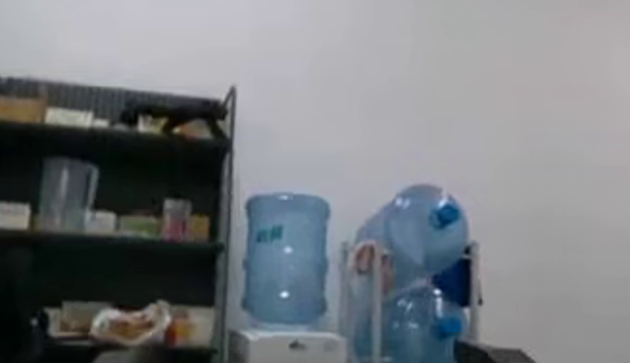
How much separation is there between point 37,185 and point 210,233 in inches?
22.66

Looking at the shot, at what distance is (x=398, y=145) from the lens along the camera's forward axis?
2.386 meters

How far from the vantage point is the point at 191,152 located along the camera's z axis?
77.75 inches

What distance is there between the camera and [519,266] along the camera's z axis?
248.0 centimetres

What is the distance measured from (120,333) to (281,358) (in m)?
0.456

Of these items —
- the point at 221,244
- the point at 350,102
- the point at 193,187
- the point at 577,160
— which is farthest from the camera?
the point at 577,160

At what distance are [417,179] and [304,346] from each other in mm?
870

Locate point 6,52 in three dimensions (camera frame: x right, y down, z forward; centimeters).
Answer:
(-101.3, -42.2, 201.9)

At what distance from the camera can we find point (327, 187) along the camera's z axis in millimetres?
2283

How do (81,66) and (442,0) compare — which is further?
(442,0)

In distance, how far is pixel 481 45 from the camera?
2.539 metres

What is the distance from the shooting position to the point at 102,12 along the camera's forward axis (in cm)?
212.7

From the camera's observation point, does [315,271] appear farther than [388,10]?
No

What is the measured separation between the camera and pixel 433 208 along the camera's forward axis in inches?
74.05

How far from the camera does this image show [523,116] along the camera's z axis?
255.9 cm

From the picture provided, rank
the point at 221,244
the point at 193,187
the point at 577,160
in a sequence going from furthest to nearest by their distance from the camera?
the point at 577,160 → the point at 193,187 → the point at 221,244

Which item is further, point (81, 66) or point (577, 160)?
point (577, 160)

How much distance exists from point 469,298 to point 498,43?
1.098m

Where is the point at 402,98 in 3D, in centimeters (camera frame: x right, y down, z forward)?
(32.5, -30.9, 241.3)

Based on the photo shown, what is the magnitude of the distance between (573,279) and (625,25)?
110.7 cm

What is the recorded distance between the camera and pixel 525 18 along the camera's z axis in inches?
102.91

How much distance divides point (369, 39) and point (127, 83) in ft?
2.977

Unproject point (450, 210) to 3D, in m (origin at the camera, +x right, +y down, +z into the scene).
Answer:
(0.391, 0.085, 1.865)
